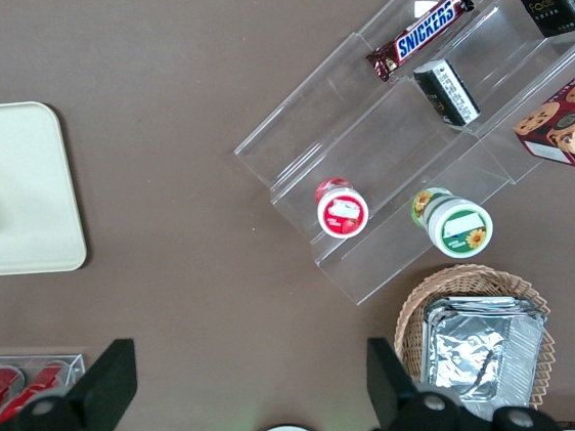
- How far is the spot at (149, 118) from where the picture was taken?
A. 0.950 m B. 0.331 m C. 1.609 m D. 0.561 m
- D
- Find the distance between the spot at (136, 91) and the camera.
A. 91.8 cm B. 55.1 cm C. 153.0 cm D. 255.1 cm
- B
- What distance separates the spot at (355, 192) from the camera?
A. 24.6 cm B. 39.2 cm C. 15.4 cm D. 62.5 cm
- B
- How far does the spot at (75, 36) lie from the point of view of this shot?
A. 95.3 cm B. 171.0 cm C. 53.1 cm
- C
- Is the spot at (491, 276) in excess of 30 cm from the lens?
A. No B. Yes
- B
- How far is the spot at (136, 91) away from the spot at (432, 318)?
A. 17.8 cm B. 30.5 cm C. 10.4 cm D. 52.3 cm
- D
